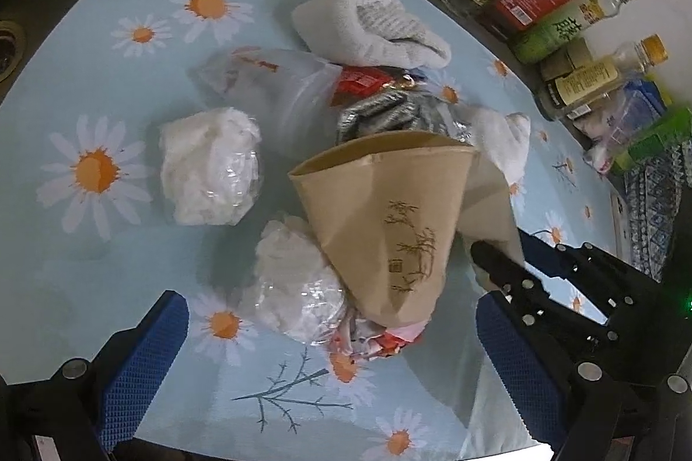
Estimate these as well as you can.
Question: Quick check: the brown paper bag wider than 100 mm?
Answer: No

